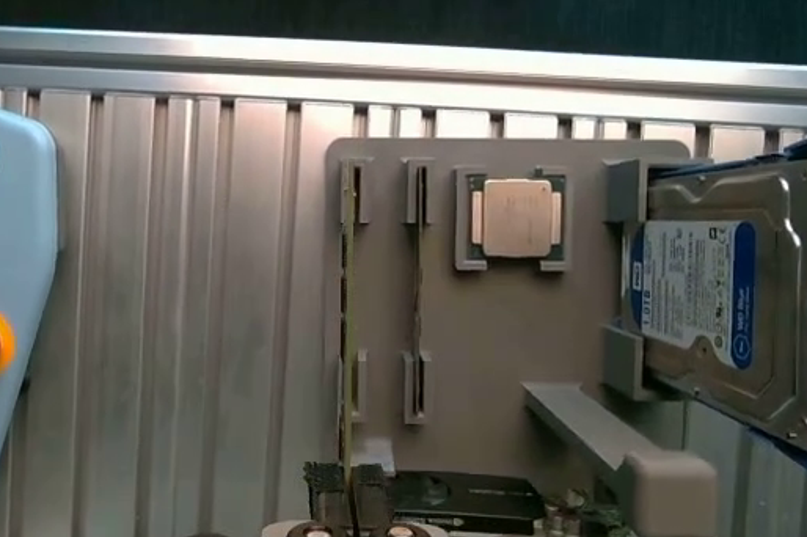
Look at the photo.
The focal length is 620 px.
Quick one: tapping the square silver processor at (515, 219) to move it farther from the hard drive at (721, 302). right or left side, as seen in the image?
right

Would the horizontal pixel coordinate of the centre be larger than that of the hard drive at (721, 302)?
no

